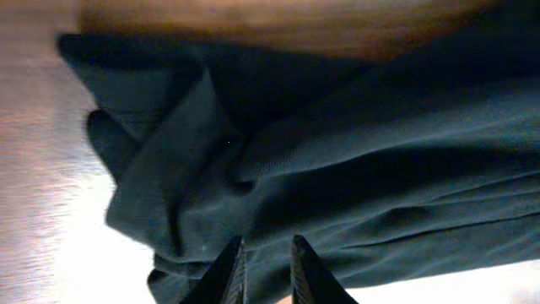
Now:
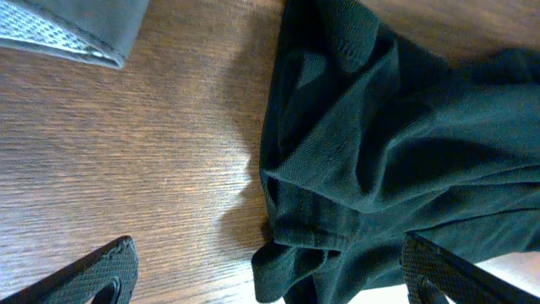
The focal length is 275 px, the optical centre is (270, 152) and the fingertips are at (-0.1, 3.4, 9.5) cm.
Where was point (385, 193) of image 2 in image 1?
[262, 233]
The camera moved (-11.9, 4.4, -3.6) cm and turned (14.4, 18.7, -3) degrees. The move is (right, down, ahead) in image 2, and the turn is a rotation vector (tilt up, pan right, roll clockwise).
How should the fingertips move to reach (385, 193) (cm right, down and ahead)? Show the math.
In image 1: (262, 233)
Lens distortion: small
Without the rotation = (262, 233) rotated by (-14.4, -18.7, 3) degrees = (153, 323)
Disparity in x = 153 − 385 = -232 px
Pixels from centre = 153 − 270 = -117 px
Depth = (focal length × move right − pixels from centre × move ahead) ÷ disparity = (275 × (-11.9) − (-117) × (-3.6)) ÷ (-232) = (-3272.5 − 421.2) ÷ (-232) = -3693.7 ÷ (-232) = 15.9 cm
Right of the camera = (x − centre x) × depth ÷ focal length = (385 − 270) × 15.9 ÷ 275 = 6.6 cm
Down from the camera = (y − centre y) × depth ÷ focal length = (193 − 152) × 15.9 ÷ 275 = 2.4 cm
From the fingertips = (right, down, depth) − fingertips = (6.6, 2.4, 15.9) − (-0.1, 3.4, 9.5) = (6.7, -1.0, 6.4) cm
Would the fingertips close on that exact spot? no
